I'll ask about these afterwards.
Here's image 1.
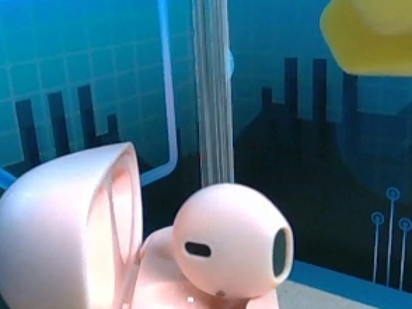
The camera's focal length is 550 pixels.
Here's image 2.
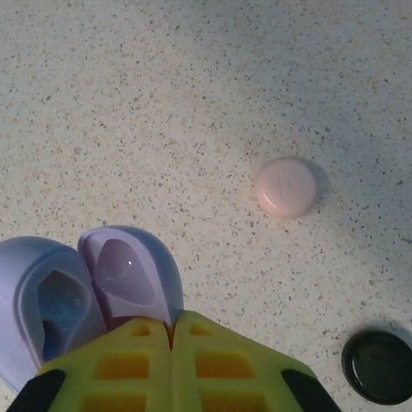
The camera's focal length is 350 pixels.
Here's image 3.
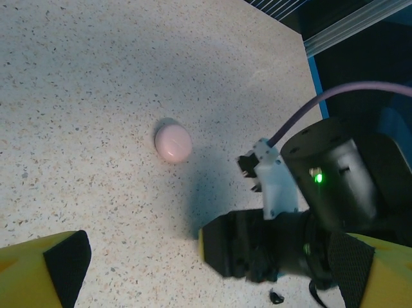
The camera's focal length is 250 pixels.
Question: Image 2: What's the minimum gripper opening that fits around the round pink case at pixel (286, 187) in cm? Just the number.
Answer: 4.9

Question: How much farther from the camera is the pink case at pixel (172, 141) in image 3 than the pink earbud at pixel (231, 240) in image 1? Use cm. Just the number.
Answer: 23.1

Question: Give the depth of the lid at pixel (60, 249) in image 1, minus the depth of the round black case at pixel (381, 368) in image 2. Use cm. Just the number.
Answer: -17.9

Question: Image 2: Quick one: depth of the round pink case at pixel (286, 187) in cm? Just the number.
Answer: 27.1

